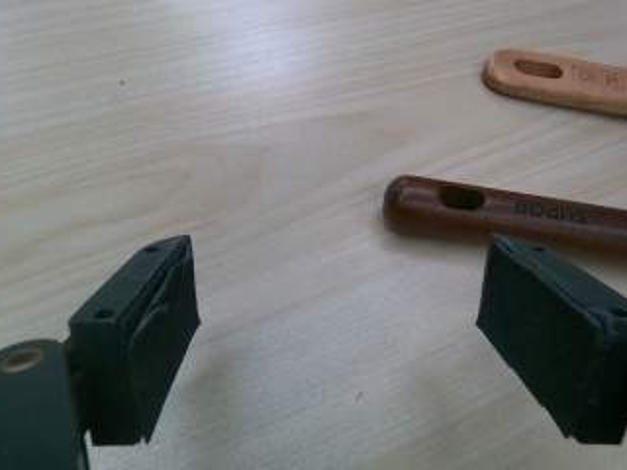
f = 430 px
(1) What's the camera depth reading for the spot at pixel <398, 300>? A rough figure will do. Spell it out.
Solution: Thirteen centimetres.
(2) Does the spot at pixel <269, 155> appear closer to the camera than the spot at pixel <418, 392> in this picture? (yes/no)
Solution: No.
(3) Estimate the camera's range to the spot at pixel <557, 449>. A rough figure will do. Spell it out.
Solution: Eleven centimetres.
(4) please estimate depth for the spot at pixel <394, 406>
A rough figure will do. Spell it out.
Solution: Eleven centimetres.
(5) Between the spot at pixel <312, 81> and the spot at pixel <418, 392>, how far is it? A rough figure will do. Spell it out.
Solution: Thirteen centimetres.
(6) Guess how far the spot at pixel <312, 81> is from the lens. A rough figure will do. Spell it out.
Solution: Eighteen centimetres.
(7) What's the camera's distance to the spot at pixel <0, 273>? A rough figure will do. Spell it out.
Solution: Thirteen centimetres.
